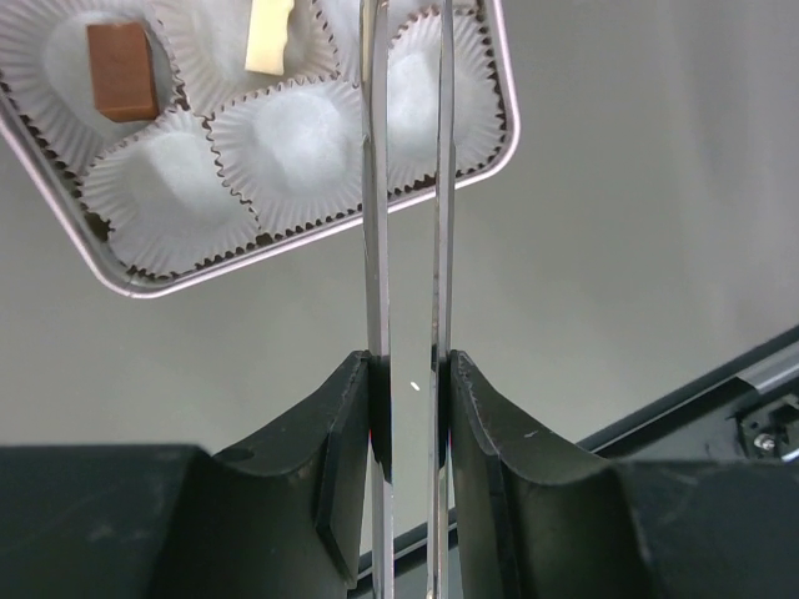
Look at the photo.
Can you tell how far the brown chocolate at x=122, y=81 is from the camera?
0.186 metres.
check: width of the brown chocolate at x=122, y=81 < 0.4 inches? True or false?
False.
